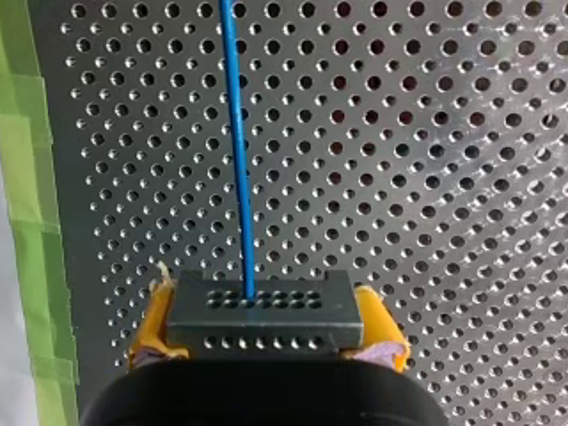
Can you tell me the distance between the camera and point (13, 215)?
39.2 cm

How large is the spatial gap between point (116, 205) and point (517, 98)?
267 millimetres

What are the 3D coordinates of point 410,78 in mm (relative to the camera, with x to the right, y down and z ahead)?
(74, -78, 320)

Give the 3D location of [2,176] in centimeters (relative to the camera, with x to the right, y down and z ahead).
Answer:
(-20.4, -2.6, 38.1)

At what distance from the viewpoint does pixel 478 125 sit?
0.326 m

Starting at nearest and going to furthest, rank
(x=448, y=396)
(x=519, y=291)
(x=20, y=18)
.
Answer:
1. (x=20, y=18)
2. (x=519, y=291)
3. (x=448, y=396)

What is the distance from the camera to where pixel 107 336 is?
42.6 cm

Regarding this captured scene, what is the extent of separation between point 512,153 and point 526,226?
0.049m

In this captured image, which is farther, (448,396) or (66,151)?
(448,396)

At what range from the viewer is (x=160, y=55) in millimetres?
331

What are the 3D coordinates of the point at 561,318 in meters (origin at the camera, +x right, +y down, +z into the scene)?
(0.186, 0.071, 0.368)

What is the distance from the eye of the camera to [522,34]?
0.994ft

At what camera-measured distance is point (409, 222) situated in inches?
14.11

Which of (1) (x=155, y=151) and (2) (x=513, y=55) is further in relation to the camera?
(1) (x=155, y=151)

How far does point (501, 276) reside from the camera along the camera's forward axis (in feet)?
1.185

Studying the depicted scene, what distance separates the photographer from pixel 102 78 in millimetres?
342

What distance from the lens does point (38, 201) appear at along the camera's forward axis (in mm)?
384

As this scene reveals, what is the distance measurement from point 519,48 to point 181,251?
24.9 centimetres

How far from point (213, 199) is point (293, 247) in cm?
6.5

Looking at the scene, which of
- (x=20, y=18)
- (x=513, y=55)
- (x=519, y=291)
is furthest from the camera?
(x=519, y=291)

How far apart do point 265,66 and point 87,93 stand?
0.119 m

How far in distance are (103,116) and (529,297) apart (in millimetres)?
308

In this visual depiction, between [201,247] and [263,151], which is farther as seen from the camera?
[201,247]
